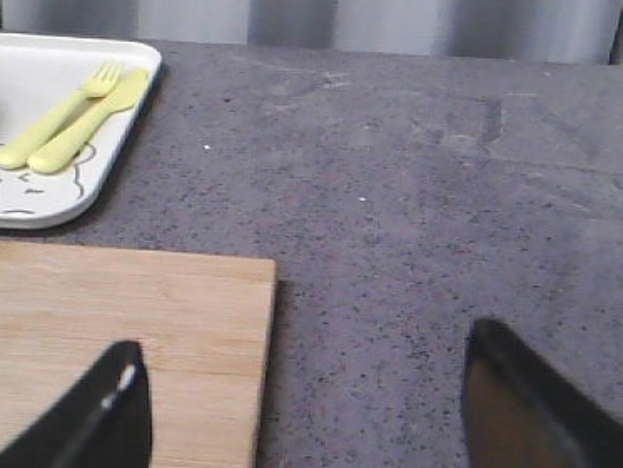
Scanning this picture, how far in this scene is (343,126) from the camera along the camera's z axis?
595mm

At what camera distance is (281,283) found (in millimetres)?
437

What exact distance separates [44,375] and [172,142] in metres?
0.241

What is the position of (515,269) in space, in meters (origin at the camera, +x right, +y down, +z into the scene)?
(0.112, 0.019, 0.459)

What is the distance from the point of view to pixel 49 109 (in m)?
0.580

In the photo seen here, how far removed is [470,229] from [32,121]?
30.7cm

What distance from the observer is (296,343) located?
400 mm

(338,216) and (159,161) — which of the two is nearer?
(338,216)

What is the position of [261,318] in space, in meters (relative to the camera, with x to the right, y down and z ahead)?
(-0.023, 0.039, 0.388)

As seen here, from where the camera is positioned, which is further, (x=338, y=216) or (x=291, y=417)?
(x=338, y=216)

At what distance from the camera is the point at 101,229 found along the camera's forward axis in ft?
1.537

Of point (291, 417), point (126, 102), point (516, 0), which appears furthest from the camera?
point (516, 0)

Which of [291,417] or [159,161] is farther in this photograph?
[159,161]

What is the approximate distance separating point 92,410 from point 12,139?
0.487 meters

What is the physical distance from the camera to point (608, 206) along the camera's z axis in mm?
520

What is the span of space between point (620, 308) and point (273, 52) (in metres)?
0.383

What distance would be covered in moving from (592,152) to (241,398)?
344mm

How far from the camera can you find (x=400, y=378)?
38.5cm

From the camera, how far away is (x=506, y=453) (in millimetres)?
97

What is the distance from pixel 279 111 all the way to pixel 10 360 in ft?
1.010

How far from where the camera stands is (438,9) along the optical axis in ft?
2.335

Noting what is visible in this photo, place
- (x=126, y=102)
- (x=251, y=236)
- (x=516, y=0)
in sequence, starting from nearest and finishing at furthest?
(x=251, y=236) → (x=126, y=102) → (x=516, y=0)

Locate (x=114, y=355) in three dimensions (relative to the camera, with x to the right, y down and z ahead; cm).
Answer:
(-2.6, 1.6, 10.8)
